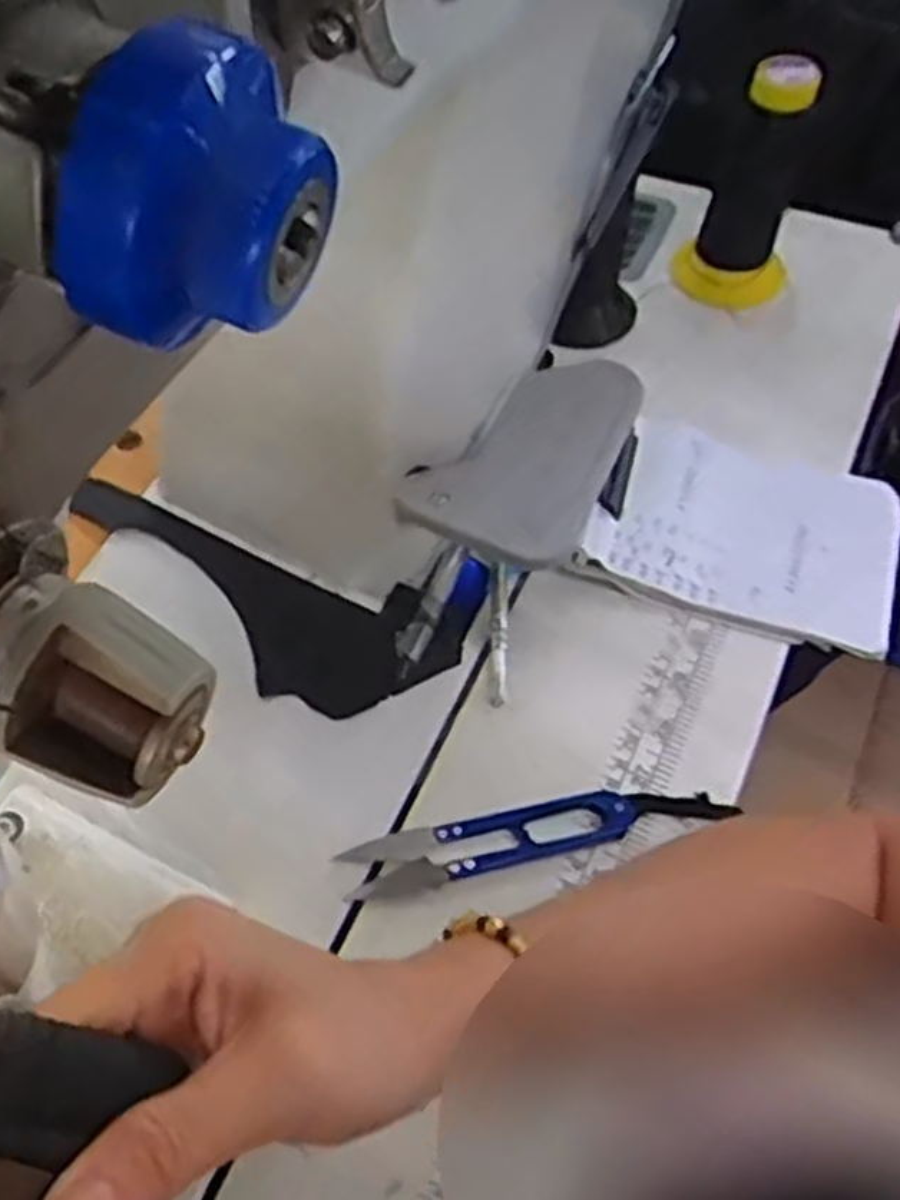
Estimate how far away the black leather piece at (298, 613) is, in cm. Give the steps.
Endpoints: (70, 509), (467, 635)
Physical size ~ 18.9 cm
Size in pixels = sqrt((467 - 70)**2 + (635 - 509)**2) = 417 px
Focal length ~ 1060 px
Distance from the camera = focal length * physical size / size in pixels = 1060 * 18.9 / 417 = 48.0 cm
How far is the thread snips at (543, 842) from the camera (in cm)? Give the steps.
Endpoints: (348, 896), (725, 804)
Physical size ~ 15.8 cm
Size in pixels = sqrt((725 - 348)**2 + (896 - 804)**2) = 388 px
Distance from the camera = focal length * physical size / size in pixels = 1060 * 15.8 / 388 = 43.2 cm
